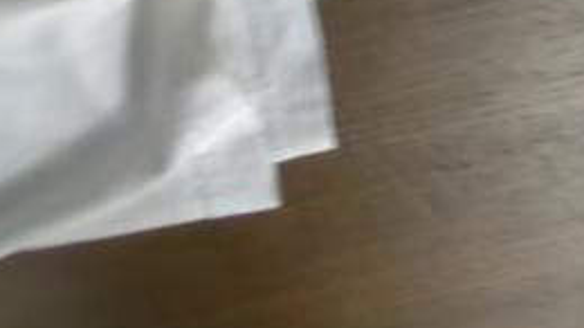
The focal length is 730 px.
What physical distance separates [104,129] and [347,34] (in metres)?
0.072

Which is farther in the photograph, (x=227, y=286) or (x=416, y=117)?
(x=227, y=286)

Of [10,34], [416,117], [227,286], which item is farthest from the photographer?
[227,286]

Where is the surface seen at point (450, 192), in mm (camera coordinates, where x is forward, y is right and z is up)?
(226, 44, -8)

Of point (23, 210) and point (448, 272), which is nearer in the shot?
point (23, 210)

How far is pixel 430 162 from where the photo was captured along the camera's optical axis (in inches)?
8.67

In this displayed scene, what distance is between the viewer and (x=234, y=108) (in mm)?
206

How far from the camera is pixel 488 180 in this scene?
22.5 cm

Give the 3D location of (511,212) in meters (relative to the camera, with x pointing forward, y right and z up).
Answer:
(0.231, 0.062, -0.014)

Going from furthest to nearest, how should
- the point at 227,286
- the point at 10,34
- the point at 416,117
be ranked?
the point at 227,286 → the point at 416,117 → the point at 10,34

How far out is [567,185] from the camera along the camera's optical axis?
22.8cm

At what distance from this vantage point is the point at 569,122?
0.217 m

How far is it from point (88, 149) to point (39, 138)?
15 mm

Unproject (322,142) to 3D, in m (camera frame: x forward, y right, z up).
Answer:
(0.214, 0.008, 0.006)

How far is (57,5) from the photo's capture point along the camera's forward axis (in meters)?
0.185

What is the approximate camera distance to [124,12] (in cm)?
18.8

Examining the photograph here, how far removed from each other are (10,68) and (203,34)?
0.055 meters

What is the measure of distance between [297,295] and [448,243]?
49 millimetres

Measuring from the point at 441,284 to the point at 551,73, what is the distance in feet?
0.243

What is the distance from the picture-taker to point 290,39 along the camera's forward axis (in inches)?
7.73

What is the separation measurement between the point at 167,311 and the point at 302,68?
9.6 centimetres

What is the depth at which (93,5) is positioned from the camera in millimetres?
186
